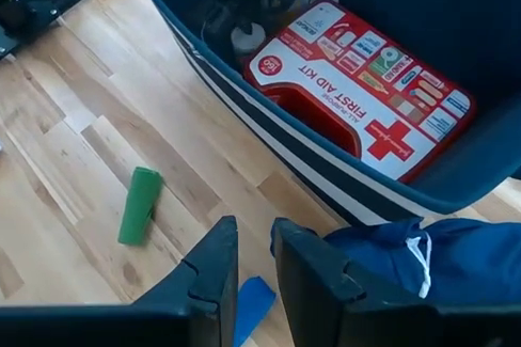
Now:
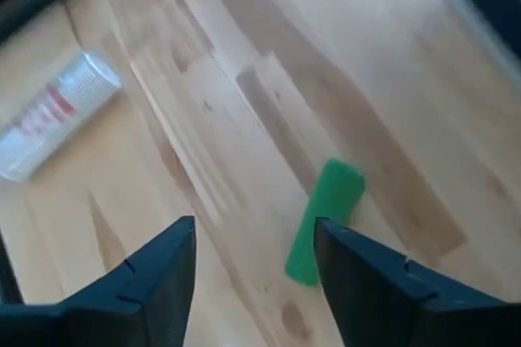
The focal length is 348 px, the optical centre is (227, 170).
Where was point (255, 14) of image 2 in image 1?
[90, 92]
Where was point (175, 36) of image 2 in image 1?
[39, 111]
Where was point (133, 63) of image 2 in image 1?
[9, 132]
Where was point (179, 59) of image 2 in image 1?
[43, 125]
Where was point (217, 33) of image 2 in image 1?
[66, 106]
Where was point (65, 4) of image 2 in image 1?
out of view
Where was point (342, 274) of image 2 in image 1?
on the gripper
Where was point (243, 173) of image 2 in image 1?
[90, 189]
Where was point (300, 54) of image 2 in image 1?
[119, 113]
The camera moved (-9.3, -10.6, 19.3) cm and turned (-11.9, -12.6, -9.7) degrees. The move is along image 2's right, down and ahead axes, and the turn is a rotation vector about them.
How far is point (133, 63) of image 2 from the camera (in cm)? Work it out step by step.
Same point in image 1: (9, 132)
Lens distortion: small
Without the rotation = (9, 132) rotated by (11.9, 12.6, 9.7) degrees = (110, 35)
Parallax in y = 35 − 63 = -28 px
Pixels from centre = 35 − 170 = -135 px
Depth = (focal length × move down − pixels from centre × move ahead) ÷ parallax = (348 × (-10.6) − (-135) × 19.3) ÷ (-28) = (-3688.8 − (-2605.5)) ÷ (-28) = -1083.3 ÷ (-28) = 38.7 cm
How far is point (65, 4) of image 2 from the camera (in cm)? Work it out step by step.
Same point in image 1: out of view, so can't triangulate
Depth ≈ 42.4 cm
